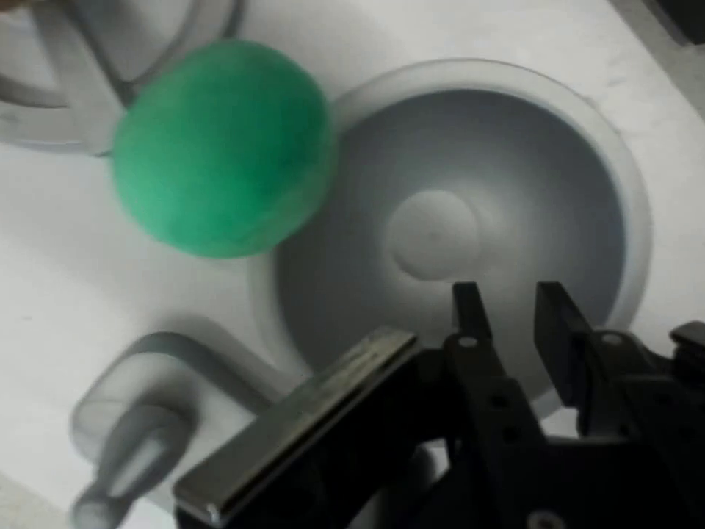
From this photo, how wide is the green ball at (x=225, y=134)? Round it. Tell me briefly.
Something like 7 cm.
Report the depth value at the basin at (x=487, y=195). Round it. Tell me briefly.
The depth is 24 cm.
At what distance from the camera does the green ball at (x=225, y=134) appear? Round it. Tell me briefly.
I'd say 15 cm.
